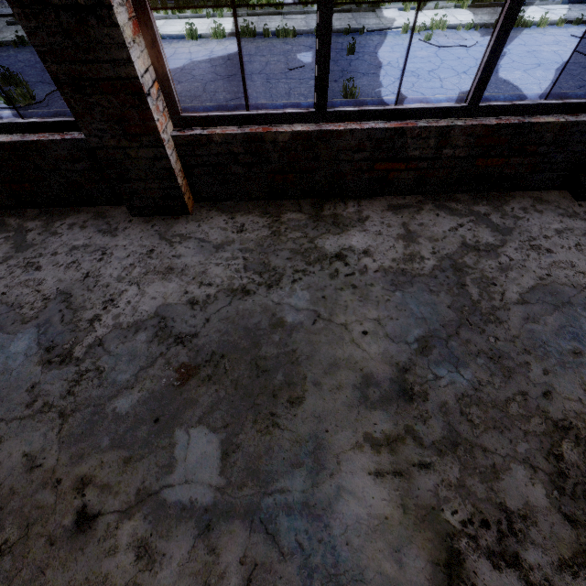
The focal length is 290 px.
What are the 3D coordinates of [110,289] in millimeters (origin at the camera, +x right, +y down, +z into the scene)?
(-1512, -27, 2426)

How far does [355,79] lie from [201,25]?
8.31m

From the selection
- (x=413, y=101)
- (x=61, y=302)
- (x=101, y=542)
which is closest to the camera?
(x=101, y=542)

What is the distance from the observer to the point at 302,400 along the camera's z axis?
1.86 meters

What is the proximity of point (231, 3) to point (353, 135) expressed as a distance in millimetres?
16569

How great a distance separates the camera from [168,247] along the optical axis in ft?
8.87

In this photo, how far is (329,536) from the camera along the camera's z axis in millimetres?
1465

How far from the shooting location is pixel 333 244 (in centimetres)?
268

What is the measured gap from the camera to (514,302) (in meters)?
2.26

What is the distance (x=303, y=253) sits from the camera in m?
2.62

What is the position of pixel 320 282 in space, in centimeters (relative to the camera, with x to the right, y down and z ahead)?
(22, -9, 242)

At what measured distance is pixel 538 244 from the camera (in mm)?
2623

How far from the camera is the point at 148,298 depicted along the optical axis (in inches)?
93.0

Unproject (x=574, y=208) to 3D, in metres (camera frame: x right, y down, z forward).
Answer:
(2.79, -0.84, 2.90)

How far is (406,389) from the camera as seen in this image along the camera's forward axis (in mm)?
1886

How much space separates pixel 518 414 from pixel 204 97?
9.12 metres

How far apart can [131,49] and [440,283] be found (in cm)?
277

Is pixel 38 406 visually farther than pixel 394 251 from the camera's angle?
No

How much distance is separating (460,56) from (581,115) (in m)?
9.19

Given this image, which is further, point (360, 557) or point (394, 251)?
point (394, 251)

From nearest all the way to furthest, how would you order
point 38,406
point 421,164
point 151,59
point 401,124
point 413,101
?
point 38,406 → point 151,59 → point 401,124 → point 421,164 → point 413,101

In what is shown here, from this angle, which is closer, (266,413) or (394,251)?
(266,413)

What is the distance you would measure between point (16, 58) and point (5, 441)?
47.5 ft
